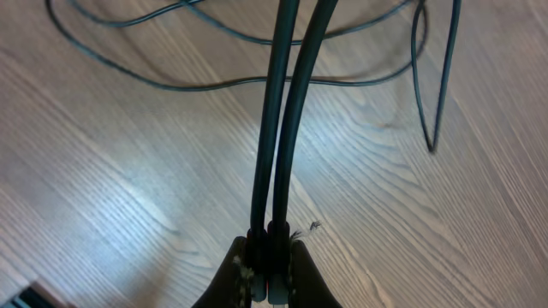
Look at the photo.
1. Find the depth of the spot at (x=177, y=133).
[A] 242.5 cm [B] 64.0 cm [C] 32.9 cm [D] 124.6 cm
C
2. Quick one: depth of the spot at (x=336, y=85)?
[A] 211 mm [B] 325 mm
B
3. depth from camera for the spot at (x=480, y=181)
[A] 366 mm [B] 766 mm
A
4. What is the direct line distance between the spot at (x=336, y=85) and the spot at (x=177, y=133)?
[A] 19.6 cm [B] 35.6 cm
A
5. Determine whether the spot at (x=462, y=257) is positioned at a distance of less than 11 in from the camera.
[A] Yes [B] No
B
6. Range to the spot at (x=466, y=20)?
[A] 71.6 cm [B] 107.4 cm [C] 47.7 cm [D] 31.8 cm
D
